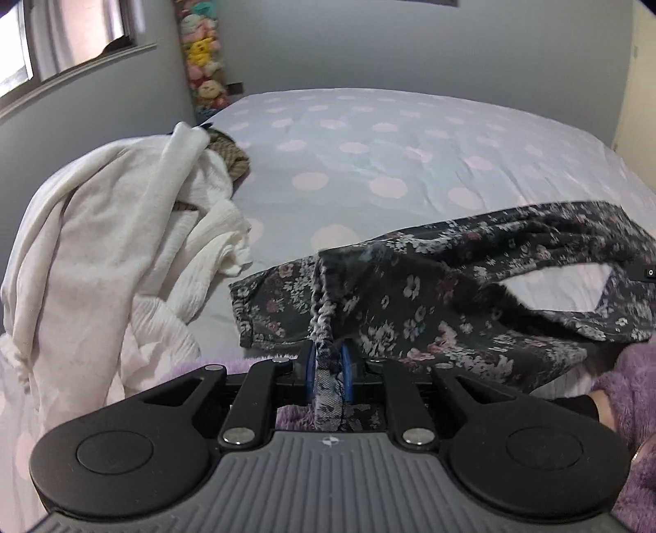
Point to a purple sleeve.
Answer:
[627, 381]

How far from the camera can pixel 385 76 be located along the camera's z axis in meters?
1.673

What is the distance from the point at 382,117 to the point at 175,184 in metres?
0.706

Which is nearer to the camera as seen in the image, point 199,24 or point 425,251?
point 425,251

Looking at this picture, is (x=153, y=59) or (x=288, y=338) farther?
(x=153, y=59)

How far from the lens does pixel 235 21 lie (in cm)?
157.0

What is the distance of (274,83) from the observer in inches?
73.95

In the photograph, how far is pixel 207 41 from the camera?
1.573m

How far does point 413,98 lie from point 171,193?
3.444 feet

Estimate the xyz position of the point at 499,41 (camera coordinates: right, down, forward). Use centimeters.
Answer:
(106.0, -143.5, 127.8)

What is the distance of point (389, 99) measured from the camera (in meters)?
1.025

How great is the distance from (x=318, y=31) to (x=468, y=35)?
0.970 m

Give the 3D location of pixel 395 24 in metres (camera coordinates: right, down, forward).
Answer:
(0.408, -1.531, 1.409)

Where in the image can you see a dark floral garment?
(431, 295)

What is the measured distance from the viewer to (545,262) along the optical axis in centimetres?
39.2

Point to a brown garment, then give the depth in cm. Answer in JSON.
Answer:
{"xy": [232, 158], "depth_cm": 54.0}

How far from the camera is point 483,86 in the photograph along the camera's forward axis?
5.008 ft

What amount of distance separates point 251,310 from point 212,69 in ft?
7.157

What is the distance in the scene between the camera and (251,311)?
34.6 cm

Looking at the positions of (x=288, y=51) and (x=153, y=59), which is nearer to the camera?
(x=153, y=59)
